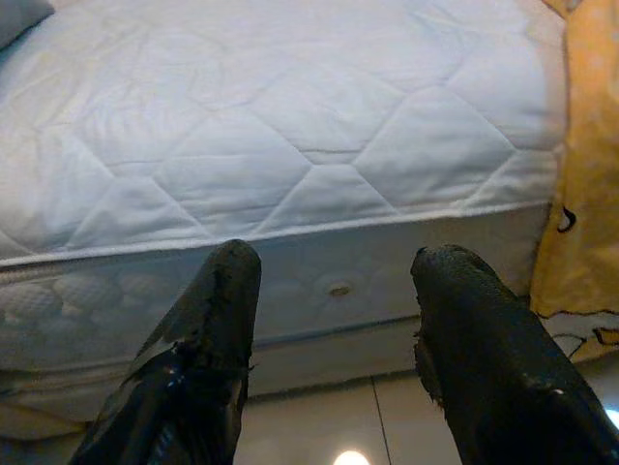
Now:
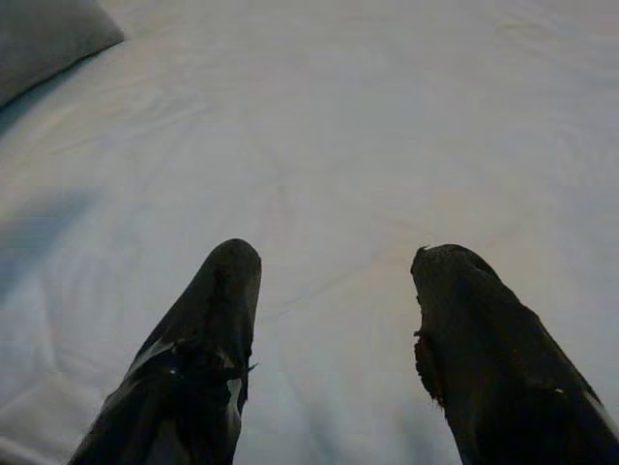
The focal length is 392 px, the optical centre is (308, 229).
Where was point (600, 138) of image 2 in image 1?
out of view
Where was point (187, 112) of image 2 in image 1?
[137, 34]
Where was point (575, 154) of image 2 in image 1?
out of view
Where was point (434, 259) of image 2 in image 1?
on the gripper
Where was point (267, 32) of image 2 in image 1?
out of view
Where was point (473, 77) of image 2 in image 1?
out of view
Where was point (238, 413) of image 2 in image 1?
on the gripper
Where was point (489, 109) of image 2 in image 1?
out of view
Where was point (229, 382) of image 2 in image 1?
on the gripper
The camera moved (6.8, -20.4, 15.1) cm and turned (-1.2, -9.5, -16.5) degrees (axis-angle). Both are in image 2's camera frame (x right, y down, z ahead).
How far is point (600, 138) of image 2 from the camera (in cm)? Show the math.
In image 1: out of view, so can't triangulate
Depth ≈ 30.4 cm
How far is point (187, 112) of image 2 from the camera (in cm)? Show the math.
In image 1: (137, 34)
Lens distortion: small
Without the rotation = (137, 34) rotated by (1.2, 9.5, 16.5) degrees = (267, 2)
Disparity in y = 2 − 112 = -110 px
Pixels from centre = 2 − 229 = -227 px
Depth = (focal length × move down − pixels from centre × move ahead) / disparity = (392 × (-20.4) − (-227) × 15.1) / (-110) = (-7996.8 − (-3427.7)) / (-110) = -4569.1 / (-110) = 41.5 cm
